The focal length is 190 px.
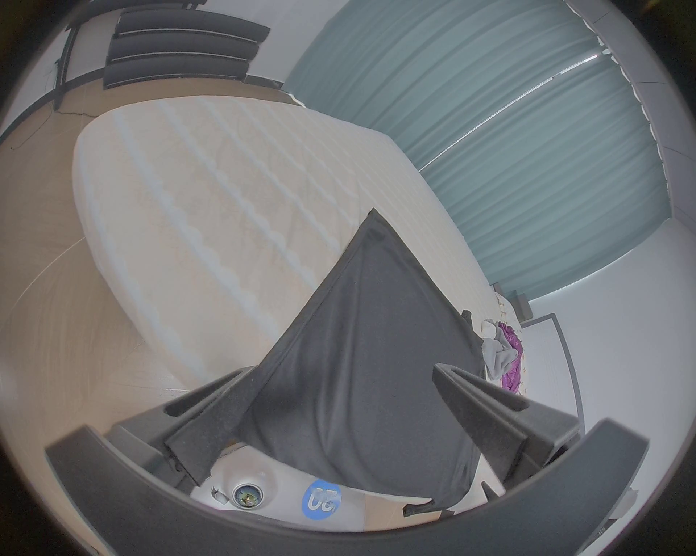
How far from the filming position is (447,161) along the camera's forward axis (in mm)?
1234

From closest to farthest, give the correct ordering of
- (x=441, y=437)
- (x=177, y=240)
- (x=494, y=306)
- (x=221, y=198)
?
(x=177, y=240) → (x=221, y=198) → (x=441, y=437) → (x=494, y=306)

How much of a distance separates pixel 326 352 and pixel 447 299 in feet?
1.283

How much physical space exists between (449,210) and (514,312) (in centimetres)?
101.8

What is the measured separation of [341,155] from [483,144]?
4.520 ft

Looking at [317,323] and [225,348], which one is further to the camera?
[317,323]

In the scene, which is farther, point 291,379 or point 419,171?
point 419,171

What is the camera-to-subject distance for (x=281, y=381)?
15.9 centimetres

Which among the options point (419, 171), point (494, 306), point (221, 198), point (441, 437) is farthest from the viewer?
point (419, 171)

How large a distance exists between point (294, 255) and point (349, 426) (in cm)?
21.4

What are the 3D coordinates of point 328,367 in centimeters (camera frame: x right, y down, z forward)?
(-2.1, 9.7, 19.1)

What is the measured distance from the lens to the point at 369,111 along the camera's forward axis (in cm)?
127.6

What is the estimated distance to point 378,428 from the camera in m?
0.200

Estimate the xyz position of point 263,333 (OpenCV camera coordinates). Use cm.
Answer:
(-8.2, 5.3, 16.9)

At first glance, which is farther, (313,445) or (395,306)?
(395,306)

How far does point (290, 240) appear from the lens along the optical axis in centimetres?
23.0

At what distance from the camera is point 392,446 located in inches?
7.87

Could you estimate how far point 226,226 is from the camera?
0.179m

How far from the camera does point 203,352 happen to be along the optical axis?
0.131 meters

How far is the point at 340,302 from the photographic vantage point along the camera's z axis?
0.778 feet

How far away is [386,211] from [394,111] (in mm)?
1430

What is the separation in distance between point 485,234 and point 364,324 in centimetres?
171.3

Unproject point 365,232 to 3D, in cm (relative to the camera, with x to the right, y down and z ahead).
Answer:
(3.1, -8.3, 33.3)
